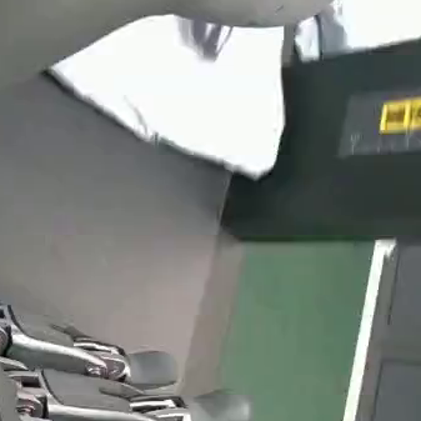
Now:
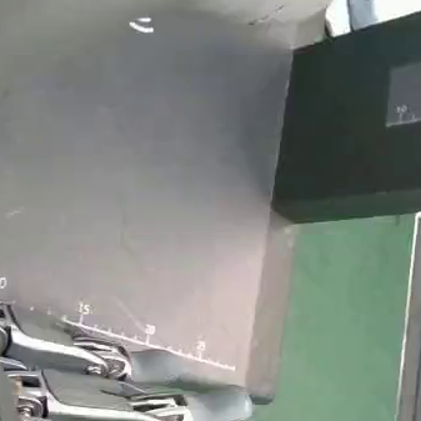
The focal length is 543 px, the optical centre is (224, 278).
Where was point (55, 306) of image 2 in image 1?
out of view
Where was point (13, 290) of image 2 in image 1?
out of view
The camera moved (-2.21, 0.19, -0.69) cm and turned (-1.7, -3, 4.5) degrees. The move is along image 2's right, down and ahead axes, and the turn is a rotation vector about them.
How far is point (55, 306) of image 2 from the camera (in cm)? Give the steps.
Match in image 1: out of view, so can't triangulate
Estimated depth ≈ 29.0 cm
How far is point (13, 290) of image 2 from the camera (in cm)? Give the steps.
Match in image 1: out of view, so can't triangulate
Estimated depth ≈ 27.0 cm
